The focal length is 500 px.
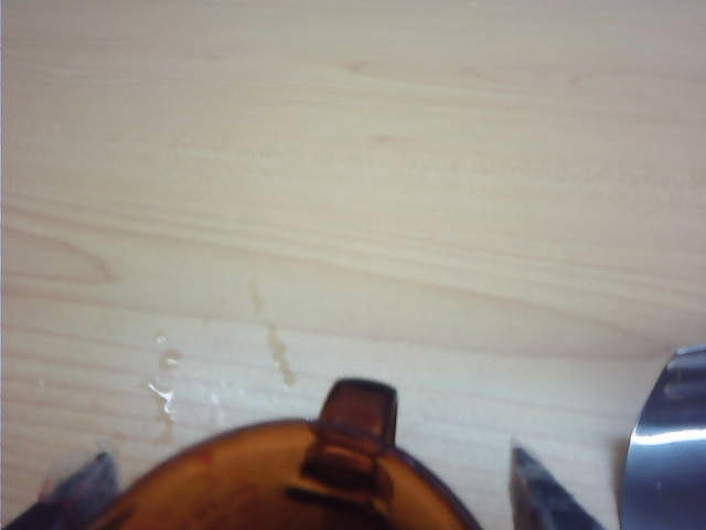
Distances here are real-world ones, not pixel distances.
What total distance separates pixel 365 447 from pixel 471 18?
35.3cm

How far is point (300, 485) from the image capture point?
0.263ft

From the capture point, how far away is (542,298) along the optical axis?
0.174 m

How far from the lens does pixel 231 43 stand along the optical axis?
33.9cm

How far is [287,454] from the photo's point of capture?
0.080 metres

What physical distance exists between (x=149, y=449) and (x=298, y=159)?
145mm

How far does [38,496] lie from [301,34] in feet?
1.016

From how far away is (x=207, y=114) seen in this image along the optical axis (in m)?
0.272

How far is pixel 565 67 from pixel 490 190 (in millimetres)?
135

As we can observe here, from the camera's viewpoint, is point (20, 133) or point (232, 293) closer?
point (232, 293)

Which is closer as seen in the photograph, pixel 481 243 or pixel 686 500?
pixel 686 500

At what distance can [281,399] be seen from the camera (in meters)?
0.149

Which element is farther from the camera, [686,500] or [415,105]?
[415,105]

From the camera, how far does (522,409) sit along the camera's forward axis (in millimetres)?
145

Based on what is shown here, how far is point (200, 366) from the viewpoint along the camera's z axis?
15.8 centimetres

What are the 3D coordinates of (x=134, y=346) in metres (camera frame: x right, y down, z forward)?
(-0.073, 0.027, 0.164)

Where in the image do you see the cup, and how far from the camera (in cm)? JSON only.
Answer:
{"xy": [287, 486], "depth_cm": 8.0}

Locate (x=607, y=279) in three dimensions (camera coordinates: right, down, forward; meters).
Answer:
(0.088, 0.006, 0.179)
